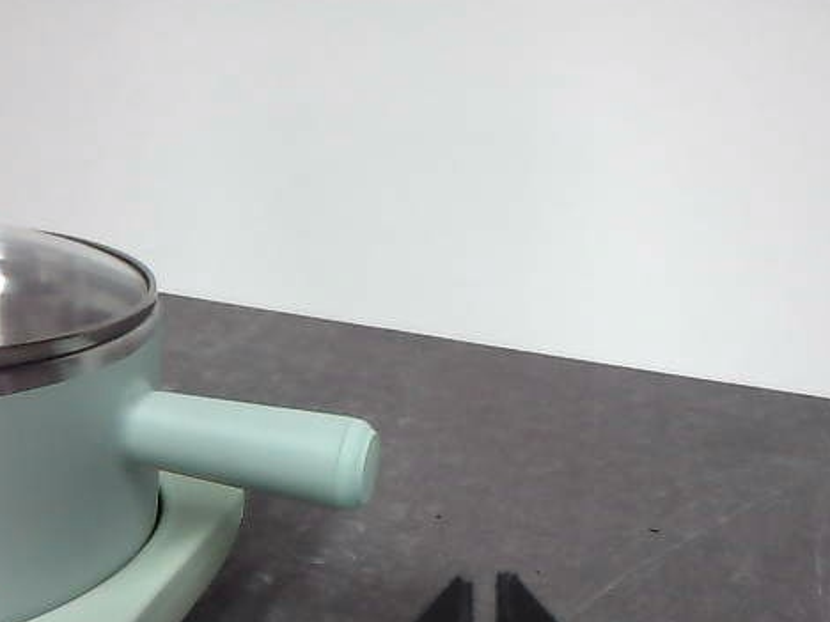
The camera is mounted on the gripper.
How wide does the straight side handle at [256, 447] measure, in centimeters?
About 3 cm
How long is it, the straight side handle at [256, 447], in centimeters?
About 8 cm
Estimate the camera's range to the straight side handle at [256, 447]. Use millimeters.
About 262 mm
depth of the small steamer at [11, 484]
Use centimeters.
About 24 cm
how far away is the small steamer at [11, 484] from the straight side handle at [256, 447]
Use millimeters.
About 70 mm
